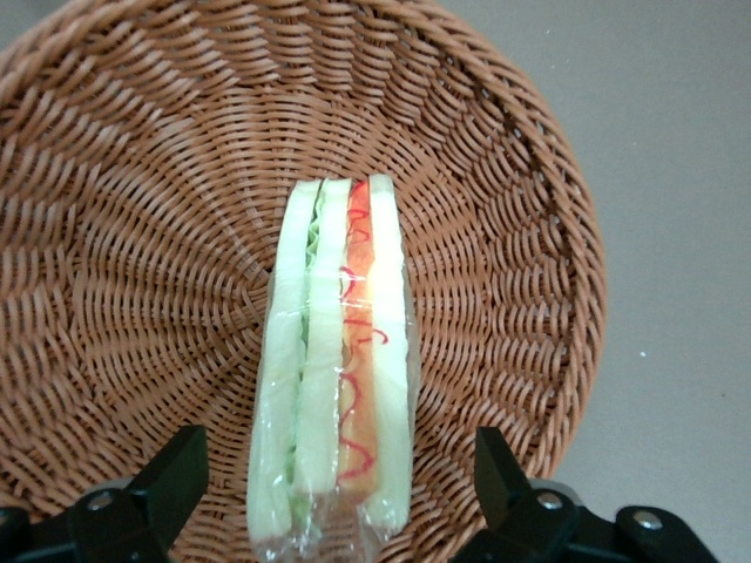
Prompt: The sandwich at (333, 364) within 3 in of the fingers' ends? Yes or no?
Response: Yes

